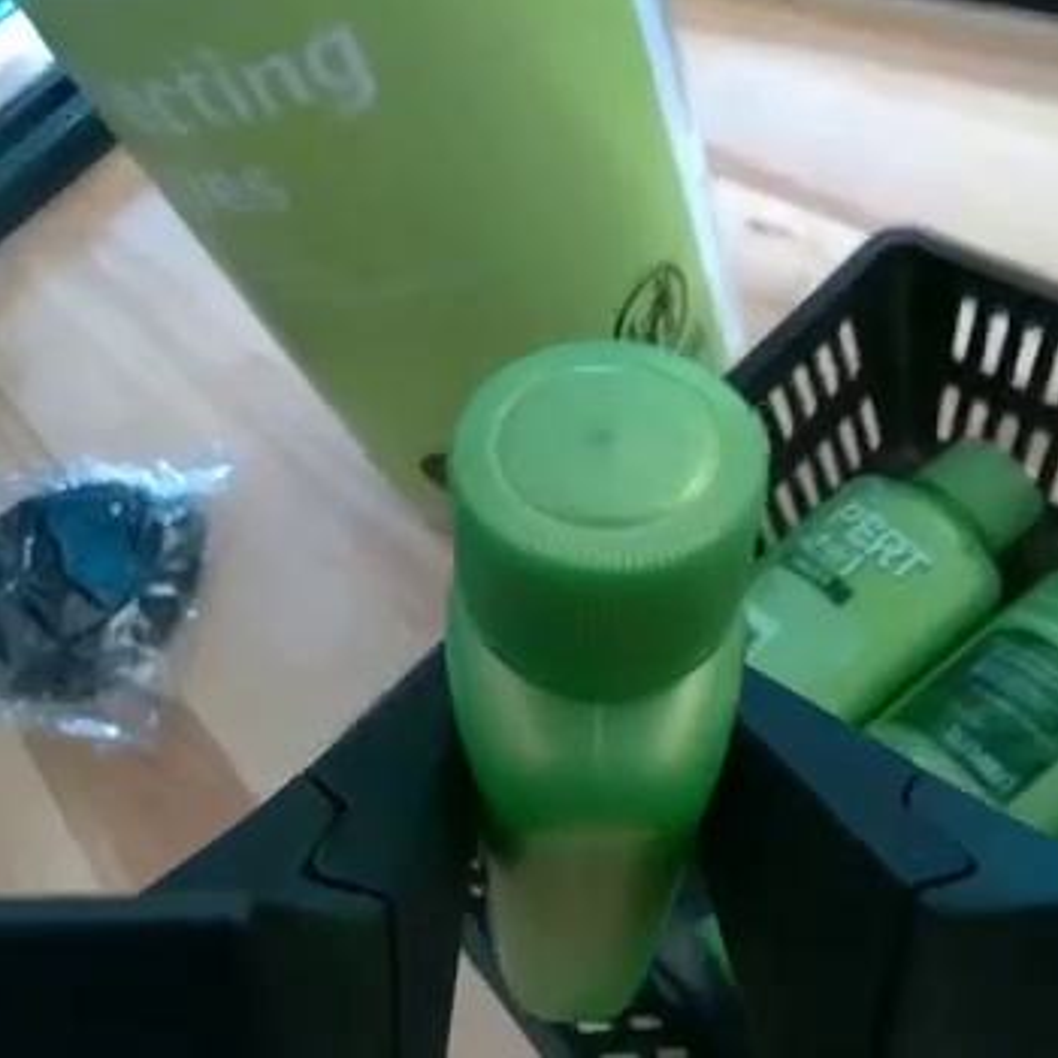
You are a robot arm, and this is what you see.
the round green cap located at (x=609, y=448) width (real) (cm): 1.9
distance from camera to the round green cap located at (x=609, y=448) (cm): 6.5
